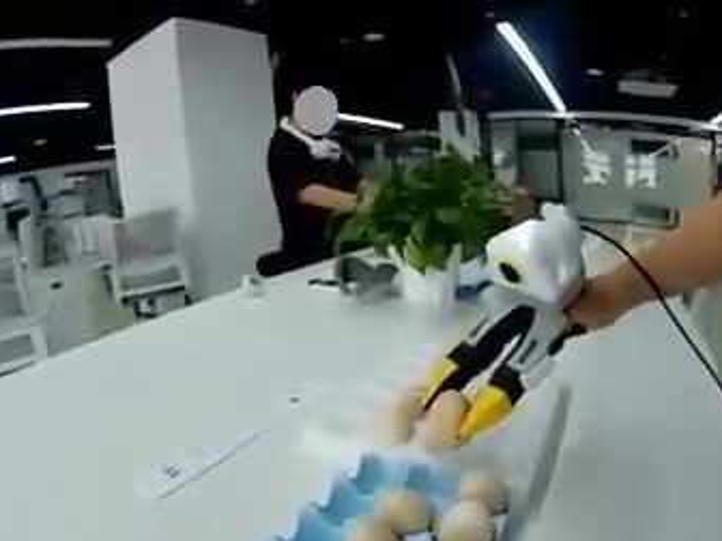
the point at <491, 67> depth from viewpoint = 4.845 m.
dist the point at <613, 134> to the point at <658, 522> = 6.340 m.
the point at <602, 340> depth estimate = 0.721 m.
front-most of the point at <613, 134>, the point at <181, 421> = The point at <181, 421>.
measured depth of the point at <658, 522> = 0.286 m.
